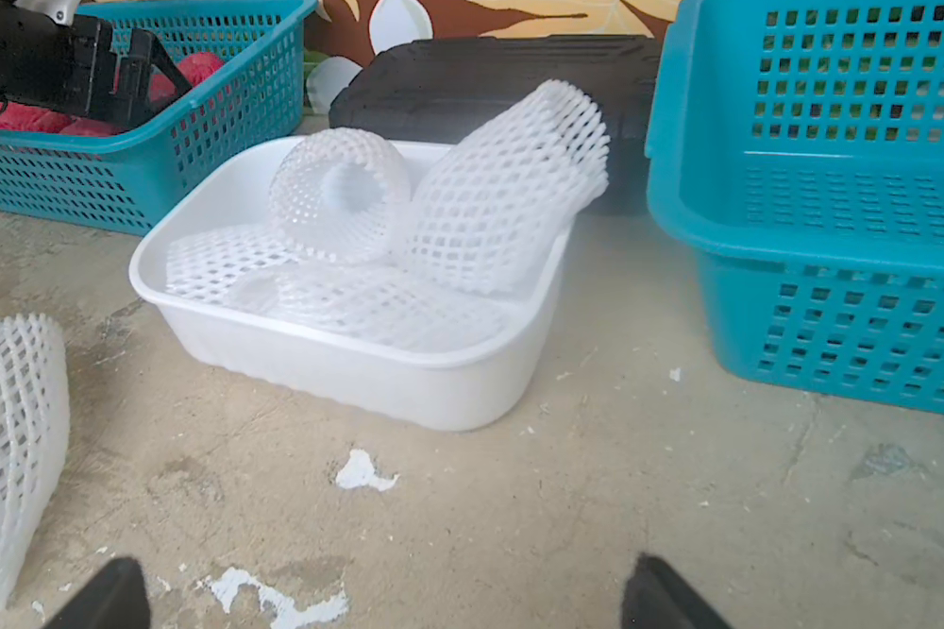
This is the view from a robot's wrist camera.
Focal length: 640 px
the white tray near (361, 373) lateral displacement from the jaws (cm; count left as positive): 1.2
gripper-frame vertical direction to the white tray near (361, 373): down
